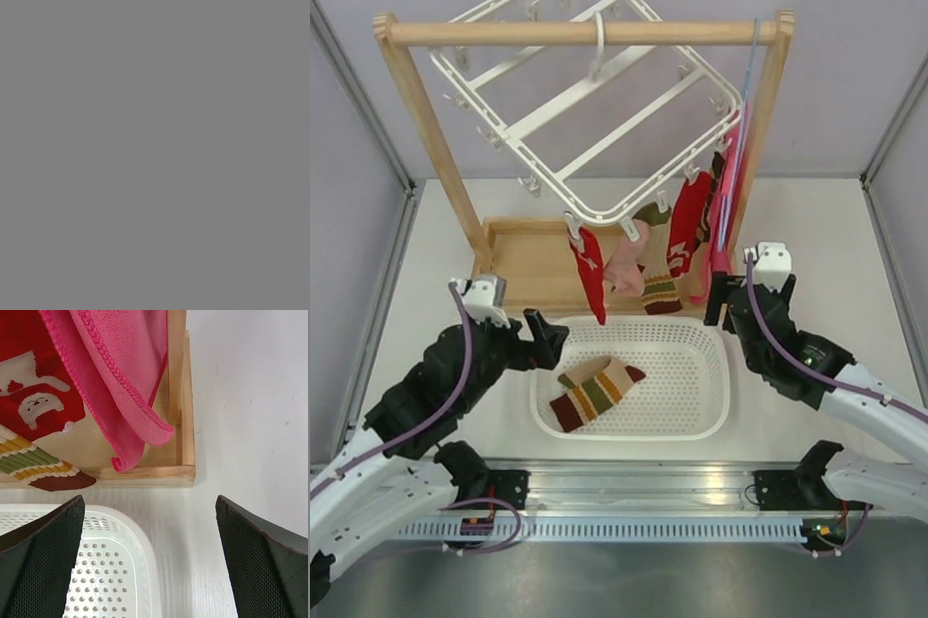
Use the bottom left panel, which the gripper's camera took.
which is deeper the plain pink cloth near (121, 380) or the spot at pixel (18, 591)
The plain pink cloth near (121, 380)
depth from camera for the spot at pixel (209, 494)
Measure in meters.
0.35 meters
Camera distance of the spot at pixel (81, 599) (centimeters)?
32 centimeters
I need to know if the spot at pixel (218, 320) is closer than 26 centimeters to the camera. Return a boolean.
False
